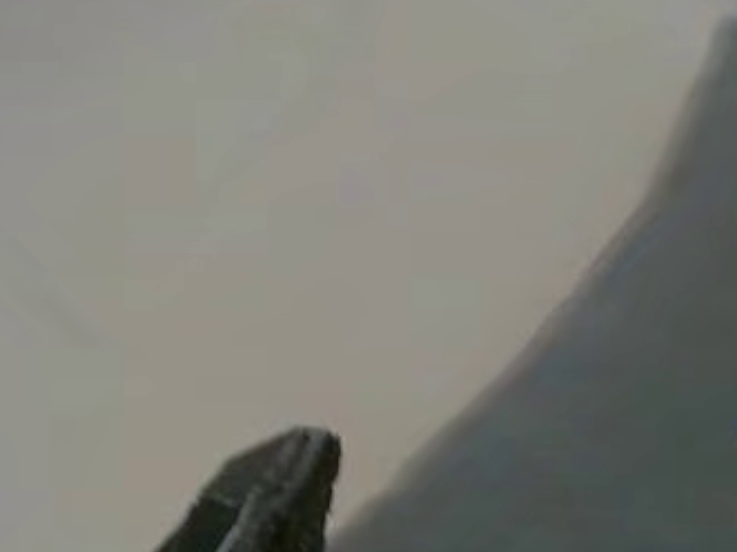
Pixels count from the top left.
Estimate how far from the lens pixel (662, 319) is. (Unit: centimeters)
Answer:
39.6 centimeters
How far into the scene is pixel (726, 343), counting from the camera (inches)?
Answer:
14.6 inches
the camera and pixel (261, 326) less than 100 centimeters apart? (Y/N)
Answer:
Y
